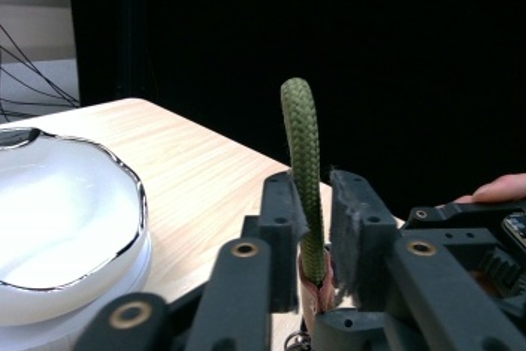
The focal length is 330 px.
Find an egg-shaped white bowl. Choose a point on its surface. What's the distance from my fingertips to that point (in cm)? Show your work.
Where the fingertips would meet: pixel (314, 196), depth: about 11.4 cm
Egg-shaped white bowl: pixel (59, 212), depth: about 26.1 cm
Ahead = object depth - fingertip depth = 26.1 - 11.4 = 14.7 cm
Right of the fingertips: about -19.5 cm
Down from the fingertips: about 2.3 cm
Total distance = sqrt(ahead^2 + right^2 + down^2) = sqrt(14.7^2 + (-19.5)^2 + 2.3^2) = 24.5 cm
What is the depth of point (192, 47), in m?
1.184
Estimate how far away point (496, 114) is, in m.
0.790
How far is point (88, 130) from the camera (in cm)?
47.3
